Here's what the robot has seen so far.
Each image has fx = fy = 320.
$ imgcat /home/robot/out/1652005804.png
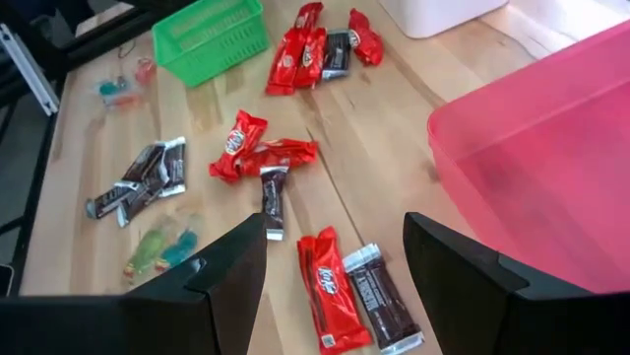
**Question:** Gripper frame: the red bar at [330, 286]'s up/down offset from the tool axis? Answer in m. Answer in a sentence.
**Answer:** According to the wrist camera, the red bar at [330, 286] sits relative to the claw's center line at 0.106 m down.

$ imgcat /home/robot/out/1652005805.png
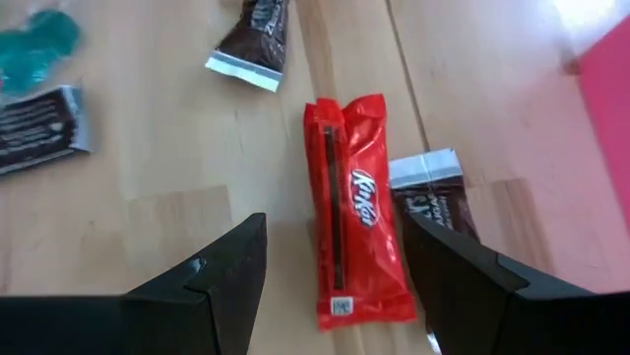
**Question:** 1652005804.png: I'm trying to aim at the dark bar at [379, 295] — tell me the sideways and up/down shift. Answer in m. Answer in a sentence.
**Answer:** The sideways and vertical offset from the gripper's axis to the dark bar at [379, 295] is 0.038 m right and 0.109 m down.

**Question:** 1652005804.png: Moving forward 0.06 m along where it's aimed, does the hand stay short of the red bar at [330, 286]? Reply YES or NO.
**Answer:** YES

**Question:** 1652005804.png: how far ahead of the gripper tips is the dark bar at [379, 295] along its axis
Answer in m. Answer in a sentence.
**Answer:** Measured along the approach axis, the fingertips are short of the dark bar at [379, 295] by 0.092 m.

